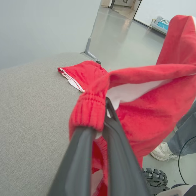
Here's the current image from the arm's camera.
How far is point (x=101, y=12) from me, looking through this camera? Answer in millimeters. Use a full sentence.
In this image, the depth of point (x=101, y=12) is roughly 2954 mm.
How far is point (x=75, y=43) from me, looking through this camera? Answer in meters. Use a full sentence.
The z-distance from the camera to point (x=75, y=43) is 1.152 m.
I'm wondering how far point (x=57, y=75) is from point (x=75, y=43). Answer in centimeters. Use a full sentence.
The real-world distance between point (x=75, y=43) and point (x=57, y=75) is approximately 72.4 cm.
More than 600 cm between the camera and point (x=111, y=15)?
no
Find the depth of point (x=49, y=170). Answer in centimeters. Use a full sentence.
Seen from the camera, point (x=49, y=170) lies at a depth of 31.7 cm.
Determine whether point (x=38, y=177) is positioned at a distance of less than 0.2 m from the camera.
no
